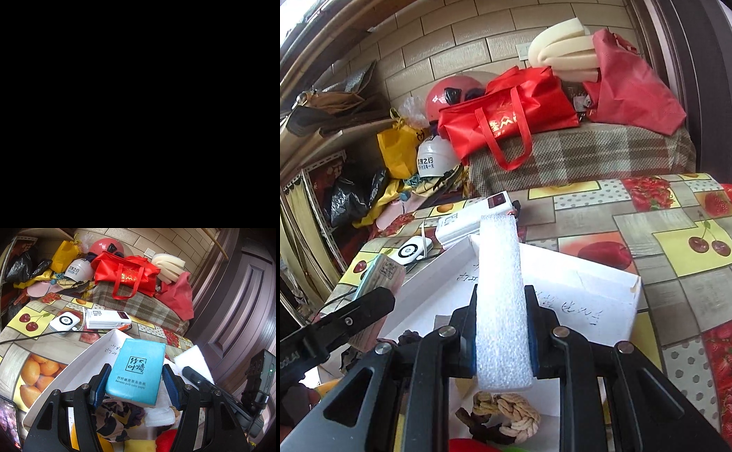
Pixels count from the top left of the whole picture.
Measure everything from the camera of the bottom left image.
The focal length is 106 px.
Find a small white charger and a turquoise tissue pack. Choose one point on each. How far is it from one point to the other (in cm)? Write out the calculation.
Small white charger: pixel (65, 321), depth: about 23.6 cm
Turquoise tissue pack: pixel (136, 372), depth: about 9.5 cm
Gap in the image plane: about 20.7 cm
Depth gap = 23.6 - 9.5 = 14.1 cm
Total distance = sqrt(gap in the image plane^2 + depth gap^2) = sqrt(20.7^2 + 14.1^2) = 25.0 cm
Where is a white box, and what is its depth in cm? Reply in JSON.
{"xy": [96, 348], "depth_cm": 22.3}
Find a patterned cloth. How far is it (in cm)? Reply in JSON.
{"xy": [114, 419], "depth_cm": 9.1}
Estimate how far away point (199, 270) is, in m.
0.730
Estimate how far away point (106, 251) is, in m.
0.408
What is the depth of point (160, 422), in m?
0.112
